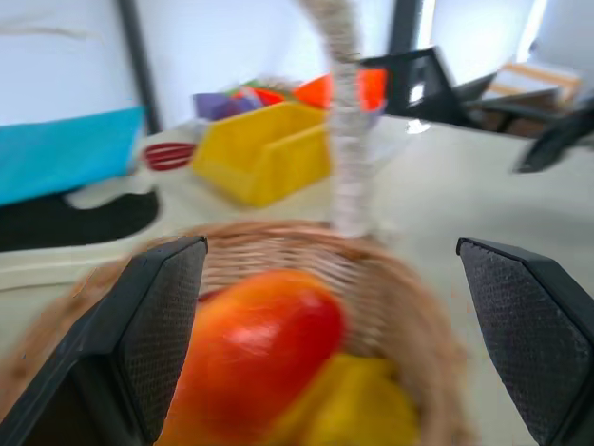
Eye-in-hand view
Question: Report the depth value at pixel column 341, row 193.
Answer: ~0.206 meters

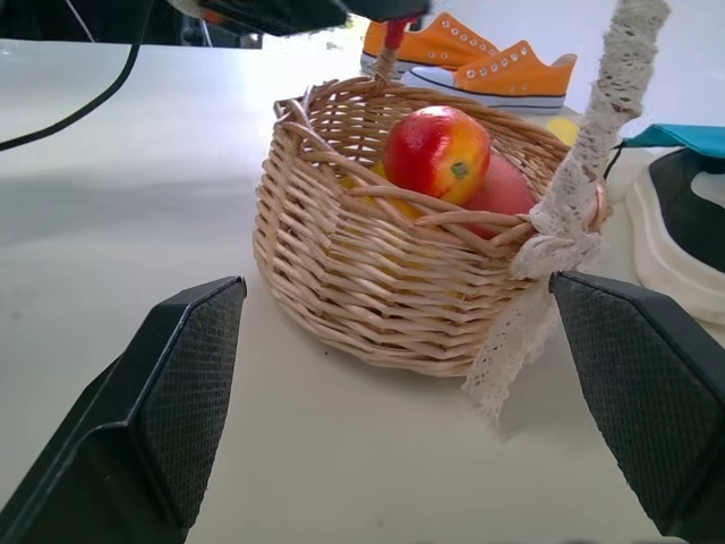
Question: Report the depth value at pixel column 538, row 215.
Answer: ~0.182 meters

